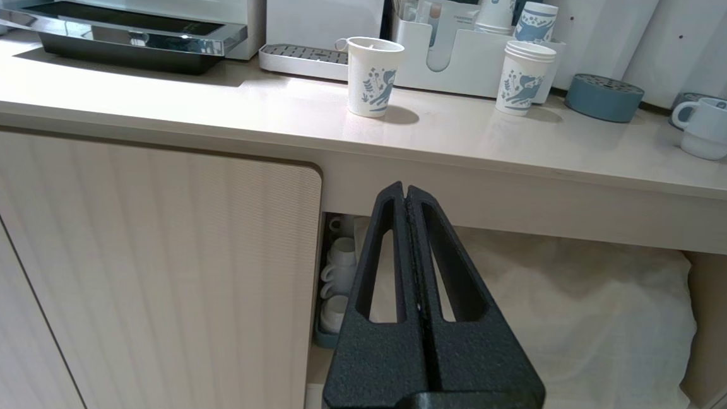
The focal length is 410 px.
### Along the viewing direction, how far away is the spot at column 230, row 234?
about 0.546 m

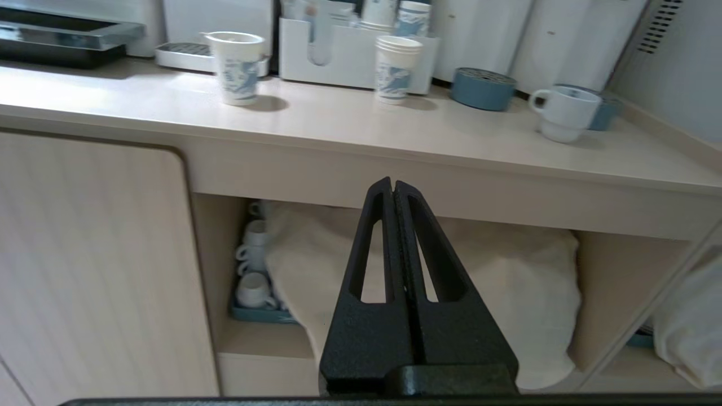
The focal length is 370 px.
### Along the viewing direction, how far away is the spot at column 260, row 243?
about 0.801 m

